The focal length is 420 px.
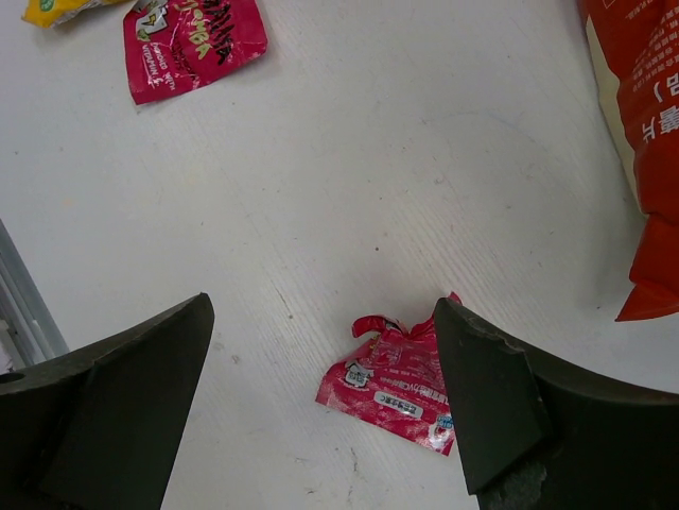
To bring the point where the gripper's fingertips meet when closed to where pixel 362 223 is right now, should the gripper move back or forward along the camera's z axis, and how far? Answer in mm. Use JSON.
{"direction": "forward", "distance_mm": 125}

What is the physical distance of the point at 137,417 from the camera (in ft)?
0.31

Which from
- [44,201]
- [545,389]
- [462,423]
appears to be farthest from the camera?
[44,201]

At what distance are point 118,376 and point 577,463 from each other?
87 millimetres

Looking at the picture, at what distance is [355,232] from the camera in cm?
27.5

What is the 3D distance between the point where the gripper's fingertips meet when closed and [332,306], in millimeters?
126

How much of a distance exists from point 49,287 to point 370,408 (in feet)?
0.81

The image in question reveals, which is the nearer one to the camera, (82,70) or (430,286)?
(430,286)

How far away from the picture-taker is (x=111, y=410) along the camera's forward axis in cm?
8.5

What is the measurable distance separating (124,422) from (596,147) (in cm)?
28.7

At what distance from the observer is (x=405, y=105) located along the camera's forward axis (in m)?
0.27

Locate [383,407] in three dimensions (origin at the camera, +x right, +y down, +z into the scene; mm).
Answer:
(28, 93, 265)

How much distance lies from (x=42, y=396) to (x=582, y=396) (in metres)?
0.09

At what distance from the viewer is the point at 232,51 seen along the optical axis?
277mm

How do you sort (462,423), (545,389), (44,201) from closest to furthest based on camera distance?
(545,389)
(462,423)
(44,201)

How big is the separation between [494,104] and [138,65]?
0.24m

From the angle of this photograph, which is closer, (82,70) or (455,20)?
(455,20)

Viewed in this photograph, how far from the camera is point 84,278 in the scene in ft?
0.98

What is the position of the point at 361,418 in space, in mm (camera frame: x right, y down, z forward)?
(14, 101, 267)

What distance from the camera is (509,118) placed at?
265 mm

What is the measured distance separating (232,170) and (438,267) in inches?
6.08

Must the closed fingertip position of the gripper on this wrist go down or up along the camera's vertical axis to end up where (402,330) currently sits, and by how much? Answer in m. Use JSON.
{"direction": "down", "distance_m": 0.023}

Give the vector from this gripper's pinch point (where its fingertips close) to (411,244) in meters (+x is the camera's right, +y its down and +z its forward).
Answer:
(0.052, -0.027, 0.121)

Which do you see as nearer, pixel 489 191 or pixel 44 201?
pixel 489 191

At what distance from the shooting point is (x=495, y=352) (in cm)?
9.4

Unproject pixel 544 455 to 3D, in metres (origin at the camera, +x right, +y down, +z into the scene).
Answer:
(0.035, 0.034, 0.071)

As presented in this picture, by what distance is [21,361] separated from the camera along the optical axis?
0.30 meters
